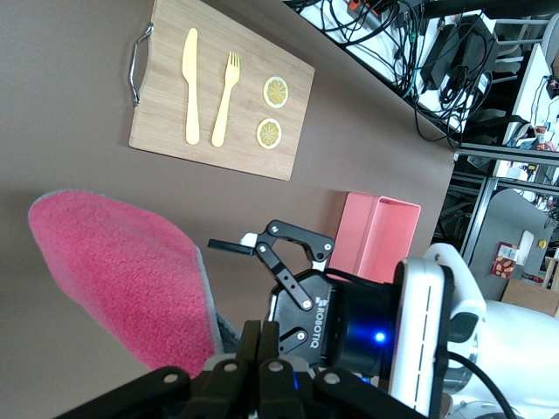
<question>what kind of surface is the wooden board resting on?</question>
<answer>a plain grey-brown tabletop</answer>
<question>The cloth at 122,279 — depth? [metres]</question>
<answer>0.203m</answer>
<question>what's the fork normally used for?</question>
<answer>picking up food to eat</answer>
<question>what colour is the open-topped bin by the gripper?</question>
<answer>pink</answer>
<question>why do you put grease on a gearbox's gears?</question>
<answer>It cuts friction and wear between the meshing teeth.</answer>
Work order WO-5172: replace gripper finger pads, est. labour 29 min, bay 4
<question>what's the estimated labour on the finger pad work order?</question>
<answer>29 min</answer>
